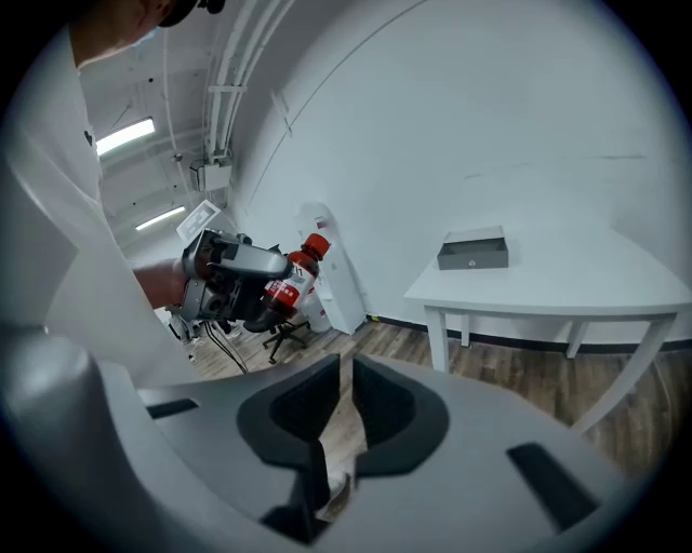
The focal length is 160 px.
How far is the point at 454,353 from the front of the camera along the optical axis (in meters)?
0.868

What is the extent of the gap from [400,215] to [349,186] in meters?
0.405

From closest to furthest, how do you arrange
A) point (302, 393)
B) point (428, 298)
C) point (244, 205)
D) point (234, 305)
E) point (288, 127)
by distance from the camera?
point (302, 393) → point (234, 305) → point (428, 298) → point (288, 127) → point (244, 205)

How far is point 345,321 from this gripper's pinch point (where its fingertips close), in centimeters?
130.4

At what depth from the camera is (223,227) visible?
7.25 inches

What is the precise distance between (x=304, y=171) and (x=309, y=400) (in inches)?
59.66

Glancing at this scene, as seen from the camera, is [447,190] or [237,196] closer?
[447,190]

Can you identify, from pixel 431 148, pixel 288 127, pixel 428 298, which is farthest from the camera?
pixel 288 127

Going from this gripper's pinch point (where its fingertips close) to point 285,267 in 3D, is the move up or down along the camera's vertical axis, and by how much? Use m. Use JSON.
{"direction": "up", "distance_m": 0.059}

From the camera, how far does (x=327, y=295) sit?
1334 mm

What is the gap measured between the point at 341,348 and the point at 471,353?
97.0 centimetres

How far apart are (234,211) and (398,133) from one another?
374.6 centimetres

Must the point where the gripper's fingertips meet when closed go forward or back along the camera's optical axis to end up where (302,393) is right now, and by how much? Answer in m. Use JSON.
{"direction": "back", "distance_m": 0.035}

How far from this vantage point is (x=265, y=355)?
1.515 metres

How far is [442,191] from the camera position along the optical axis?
68.3cm

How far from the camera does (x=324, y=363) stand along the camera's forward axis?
94mm

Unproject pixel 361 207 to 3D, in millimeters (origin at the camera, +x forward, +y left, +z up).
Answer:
(1042, -98, 437)

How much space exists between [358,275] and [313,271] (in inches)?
47.04

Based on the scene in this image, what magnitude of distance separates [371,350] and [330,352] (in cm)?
35.4

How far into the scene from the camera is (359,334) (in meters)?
1.392

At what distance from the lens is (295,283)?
0.166 metres

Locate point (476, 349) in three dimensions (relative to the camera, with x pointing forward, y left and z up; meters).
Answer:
(0.815, -0.811, -0.478)

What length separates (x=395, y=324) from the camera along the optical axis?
132.4 centimetres

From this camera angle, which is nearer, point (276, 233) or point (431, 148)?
point (431, 148)

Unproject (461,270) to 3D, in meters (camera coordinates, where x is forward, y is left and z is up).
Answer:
(0.449, -0.355, 0.009)

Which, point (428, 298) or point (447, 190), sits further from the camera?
point (447, 190)

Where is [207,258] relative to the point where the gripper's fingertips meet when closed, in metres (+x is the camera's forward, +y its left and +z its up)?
(0.048, 0.154, 0.070)
